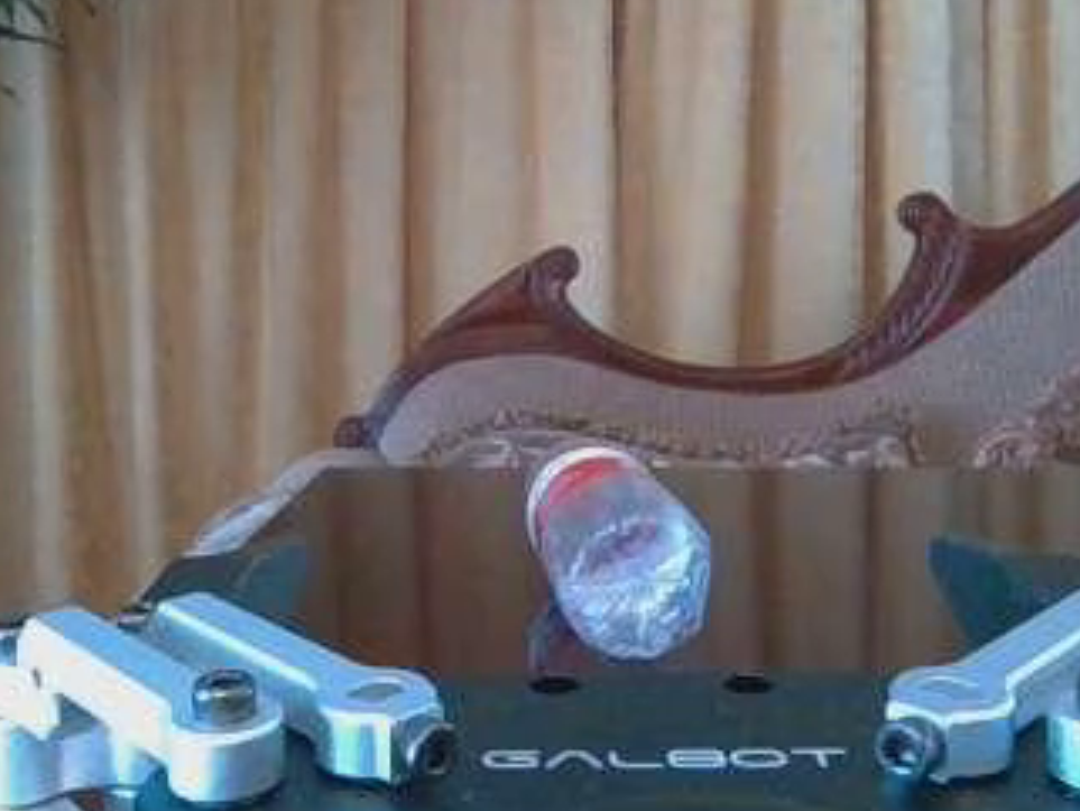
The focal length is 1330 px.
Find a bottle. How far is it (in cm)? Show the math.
Pixel: (627, 556)
Edge pixels: (548, 584), (690, 513)
Apparent size = sqrt((690 - 548)^2 + (584 - 513)^2) = 159 px
Real size ≈ 6.2 cm
Depth = focal length * real size / apparent size = 1330 * 6.2 / 159 = 51.9 cm
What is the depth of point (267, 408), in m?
2.612
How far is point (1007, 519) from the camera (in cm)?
70.9
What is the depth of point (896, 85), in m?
2.505
